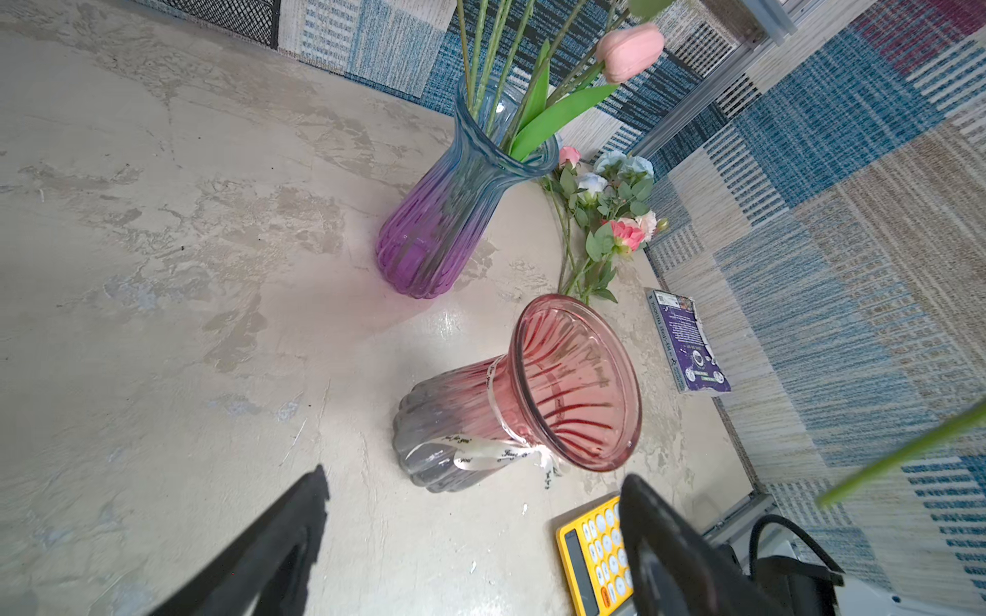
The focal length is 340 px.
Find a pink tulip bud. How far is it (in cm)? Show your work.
Location: (630, 50)
Endpoints: (604, 62), (663, 37)
Size in pixels = sqrt((663 - 604)^2 + (62 - 37)^2) = 64 px
Actual size ≈ 4.4 cm
Depth = focal length * actual size / size in pixels = 340 * 4.4 / 64 = 23.4 cm
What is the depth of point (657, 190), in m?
0.847
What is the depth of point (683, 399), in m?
0.625
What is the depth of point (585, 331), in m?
0.236
